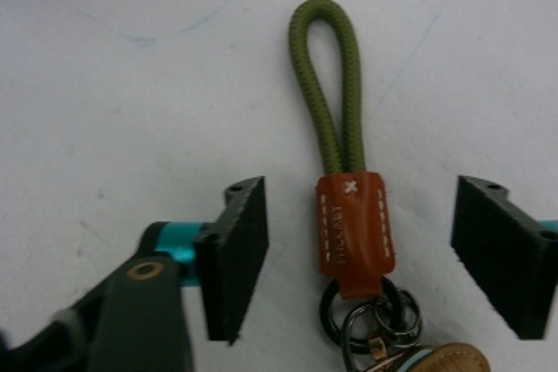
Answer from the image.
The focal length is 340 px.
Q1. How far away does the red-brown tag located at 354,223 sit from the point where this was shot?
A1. Close to 10.7 centimetres.

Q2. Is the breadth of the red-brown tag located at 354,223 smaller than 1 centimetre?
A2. no

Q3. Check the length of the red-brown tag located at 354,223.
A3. It's about 3.9 centimetres long.

